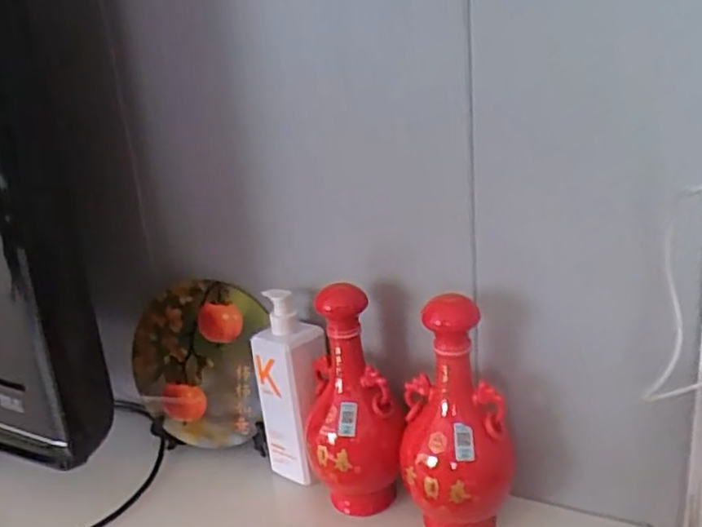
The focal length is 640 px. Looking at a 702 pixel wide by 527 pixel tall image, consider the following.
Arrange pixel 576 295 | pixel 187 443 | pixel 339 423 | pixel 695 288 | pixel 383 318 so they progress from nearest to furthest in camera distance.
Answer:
pixel 695 288
pixel 576 295
pixel 339 423
pixel 383 318
pixel 187 443

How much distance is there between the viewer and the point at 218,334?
2.434ft

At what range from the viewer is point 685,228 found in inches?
18.62

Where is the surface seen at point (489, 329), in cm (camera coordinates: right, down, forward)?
(12.5, 6.0, 57.4)

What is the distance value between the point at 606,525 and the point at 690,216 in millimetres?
295

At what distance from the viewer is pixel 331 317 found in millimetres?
581

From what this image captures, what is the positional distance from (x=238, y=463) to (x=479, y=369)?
1.040 feet

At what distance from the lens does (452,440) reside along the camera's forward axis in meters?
0.542

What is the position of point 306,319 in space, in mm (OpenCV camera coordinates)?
(-47, 60, 686)

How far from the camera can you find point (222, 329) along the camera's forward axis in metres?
0.738

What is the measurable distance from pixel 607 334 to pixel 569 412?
8.9cm

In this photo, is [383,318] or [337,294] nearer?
[337,294]

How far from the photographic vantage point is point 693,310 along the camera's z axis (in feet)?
1.605

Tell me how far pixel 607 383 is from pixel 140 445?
0.634 m

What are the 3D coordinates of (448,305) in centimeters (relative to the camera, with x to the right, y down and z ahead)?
(8.0, 3.5, 52.5)

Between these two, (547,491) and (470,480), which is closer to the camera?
(470,480)

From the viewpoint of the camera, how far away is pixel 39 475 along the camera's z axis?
0.867 m

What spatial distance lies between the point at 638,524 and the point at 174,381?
0.510 meters

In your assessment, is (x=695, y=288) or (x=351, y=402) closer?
(x=695, y=288)

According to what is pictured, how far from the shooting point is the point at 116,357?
89.9 centimetres

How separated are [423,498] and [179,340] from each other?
0.354 metres

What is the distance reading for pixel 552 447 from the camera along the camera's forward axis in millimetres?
605

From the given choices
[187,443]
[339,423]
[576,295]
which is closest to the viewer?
[576,295]
